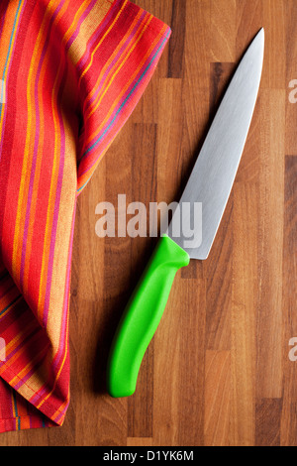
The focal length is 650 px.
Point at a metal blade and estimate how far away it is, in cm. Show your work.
Position in the image: (219, 156)
Edge pixels: (187, 251), (262, 29)
Size in the image = √((262 - 187)² + (251 - 29)²) = 234 px
True size ≈ 18.7 cm
Depth = focal length × true size / size in the image = 650 × 18.7 / 234 = 51.9 cm
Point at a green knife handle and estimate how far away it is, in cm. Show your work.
Position in the image: (143, 317)
Edge pixels: (111, 395), (172, 242)
Size in the image = √((172 - 111)² + (395 - 242)²) = 165 px
True size ≈ 13.0 cm
Depth = focal length × true size / size in the image = 650 × 13.0 / 165 = 51.2 cm
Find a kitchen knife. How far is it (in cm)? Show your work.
Position in the image: (181, 249)
Edge pixels: (113, 395), (261, 29)
Size in the image = √((261 - 113)² + (395 - 29)²) = 395 px
True size ≈ 31.3 cm
Depth = focal length × true size / size in the image = 650 × 31.3 / 395 = 51.5 cm
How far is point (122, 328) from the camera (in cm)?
51.2
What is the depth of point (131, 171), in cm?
53.2
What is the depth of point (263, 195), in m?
0.532
